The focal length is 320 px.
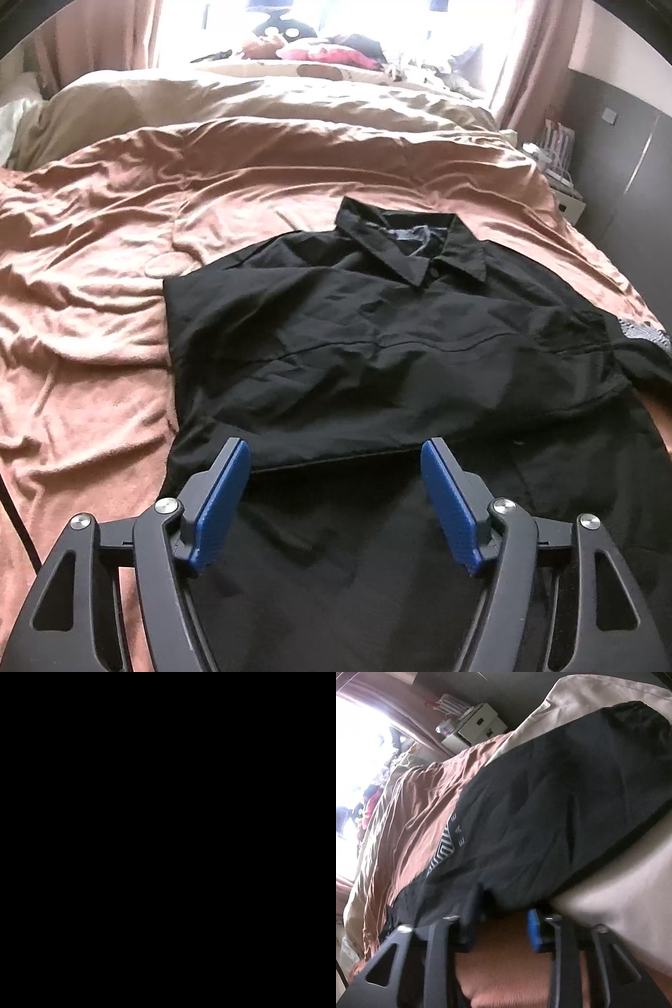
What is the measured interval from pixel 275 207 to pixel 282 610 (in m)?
0.42

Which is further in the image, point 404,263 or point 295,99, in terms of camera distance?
point 295,99

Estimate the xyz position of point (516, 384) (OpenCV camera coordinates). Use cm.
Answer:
(13.6, 3.5, 20.8)

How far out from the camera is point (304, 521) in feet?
0.50

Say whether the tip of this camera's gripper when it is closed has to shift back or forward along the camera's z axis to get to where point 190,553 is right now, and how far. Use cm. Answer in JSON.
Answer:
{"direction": "back", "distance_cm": 7.0}

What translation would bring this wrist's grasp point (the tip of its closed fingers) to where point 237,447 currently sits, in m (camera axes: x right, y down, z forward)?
(-0.034, -0.004, -0.023)

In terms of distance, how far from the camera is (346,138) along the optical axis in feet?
1.60

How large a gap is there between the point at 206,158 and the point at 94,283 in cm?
30.0

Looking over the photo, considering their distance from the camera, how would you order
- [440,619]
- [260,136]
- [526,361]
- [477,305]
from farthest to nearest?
1. [260,136]
2. [477,305]
3. [526,361]
4. [440,619]

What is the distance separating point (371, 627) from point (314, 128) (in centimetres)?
64.3

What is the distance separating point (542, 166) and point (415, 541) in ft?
4.96

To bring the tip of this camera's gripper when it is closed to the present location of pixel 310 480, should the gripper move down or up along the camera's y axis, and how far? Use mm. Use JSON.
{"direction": "down", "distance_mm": 38}

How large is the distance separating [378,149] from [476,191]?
202 mm

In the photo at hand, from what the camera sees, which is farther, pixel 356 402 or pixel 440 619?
pixel 356 402

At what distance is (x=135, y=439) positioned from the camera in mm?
172

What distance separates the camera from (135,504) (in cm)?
14.4

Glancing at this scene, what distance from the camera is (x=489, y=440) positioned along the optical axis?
190 mm

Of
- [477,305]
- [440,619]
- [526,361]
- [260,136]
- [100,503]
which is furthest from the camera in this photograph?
[260,136]

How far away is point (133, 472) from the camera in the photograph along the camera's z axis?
158mm

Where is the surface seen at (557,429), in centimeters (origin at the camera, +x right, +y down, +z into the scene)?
(18.2, 7.3, 20.5)

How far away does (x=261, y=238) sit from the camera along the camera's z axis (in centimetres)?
34.1

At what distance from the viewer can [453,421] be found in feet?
0.62

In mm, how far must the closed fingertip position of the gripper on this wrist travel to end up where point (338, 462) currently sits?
47

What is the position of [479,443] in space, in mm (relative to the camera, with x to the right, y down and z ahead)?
(97, 70, 188)

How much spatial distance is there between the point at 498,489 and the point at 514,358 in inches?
4.20

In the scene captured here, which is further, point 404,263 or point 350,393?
point 404,263

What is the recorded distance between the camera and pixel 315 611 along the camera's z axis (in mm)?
115
